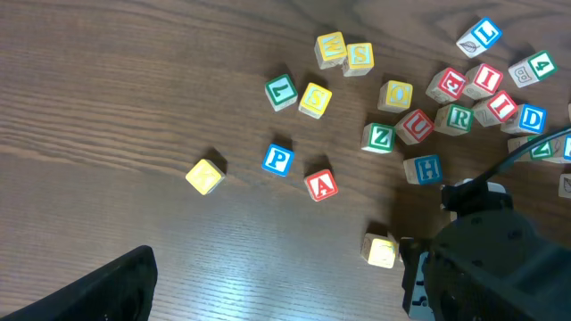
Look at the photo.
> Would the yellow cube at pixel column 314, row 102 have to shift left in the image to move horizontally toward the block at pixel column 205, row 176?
yes
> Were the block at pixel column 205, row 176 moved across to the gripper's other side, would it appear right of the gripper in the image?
yes
